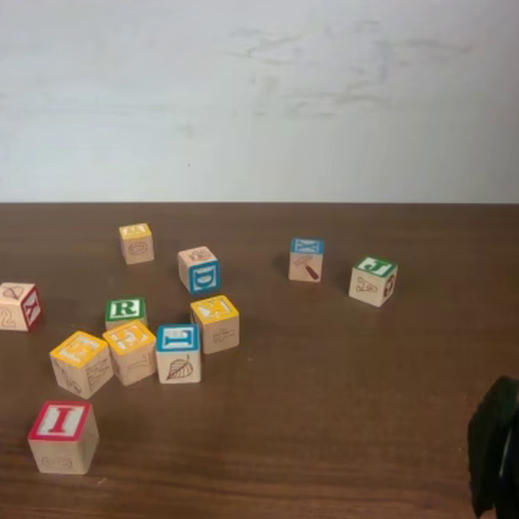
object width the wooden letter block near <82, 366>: 4.8 cm.
